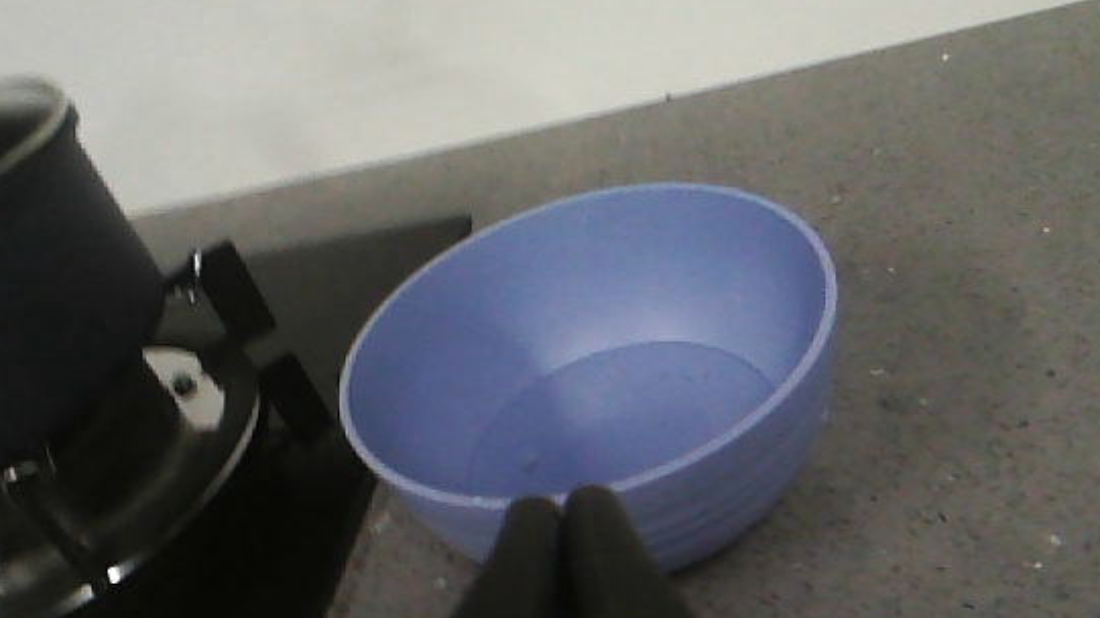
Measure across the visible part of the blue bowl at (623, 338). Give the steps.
Physical size ≈ 14.5 cm
Edges: (347, 358), (829, 384)
Apparent size = √((829 − 347)² + (384 − 358)²) = 483 px
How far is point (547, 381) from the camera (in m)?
0.363
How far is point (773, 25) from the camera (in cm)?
55.6
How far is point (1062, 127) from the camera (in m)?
0.433
